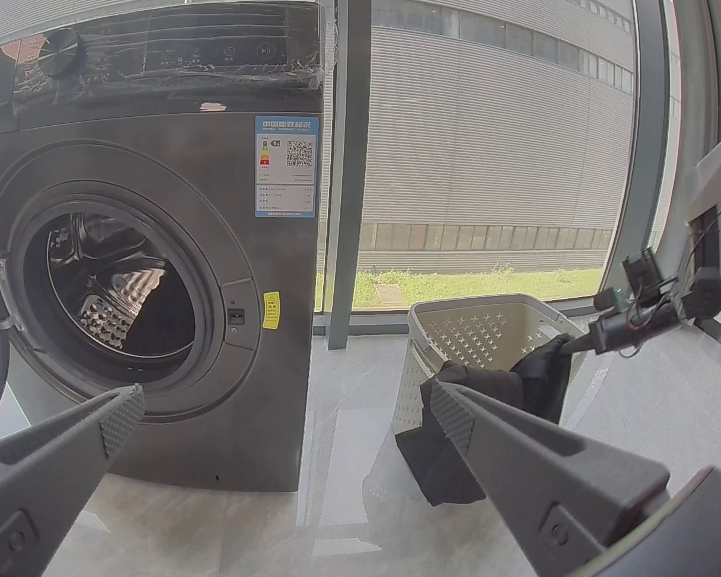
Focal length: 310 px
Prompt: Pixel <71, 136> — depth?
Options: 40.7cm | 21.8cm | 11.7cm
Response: 21.8cm

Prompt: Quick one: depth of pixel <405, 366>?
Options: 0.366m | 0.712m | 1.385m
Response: 0.712m

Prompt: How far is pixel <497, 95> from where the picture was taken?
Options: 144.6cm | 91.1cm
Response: 91.1cm

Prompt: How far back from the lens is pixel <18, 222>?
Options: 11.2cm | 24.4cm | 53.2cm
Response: 24.4cm

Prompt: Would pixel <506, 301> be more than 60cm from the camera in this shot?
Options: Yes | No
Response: Yes

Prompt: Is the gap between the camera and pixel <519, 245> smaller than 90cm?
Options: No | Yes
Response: No

